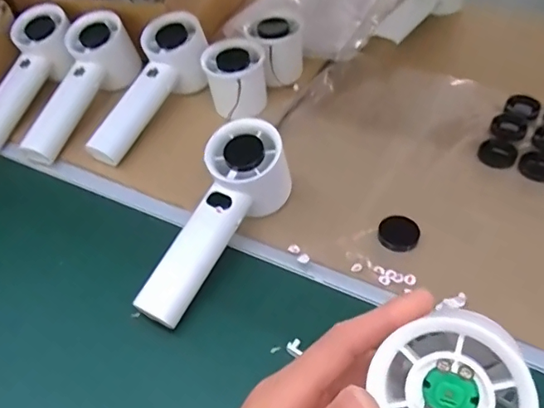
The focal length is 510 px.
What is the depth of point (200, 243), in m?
0.354
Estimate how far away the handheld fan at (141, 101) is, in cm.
47.8
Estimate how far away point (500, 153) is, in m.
0.430
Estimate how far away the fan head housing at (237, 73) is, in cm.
46.5
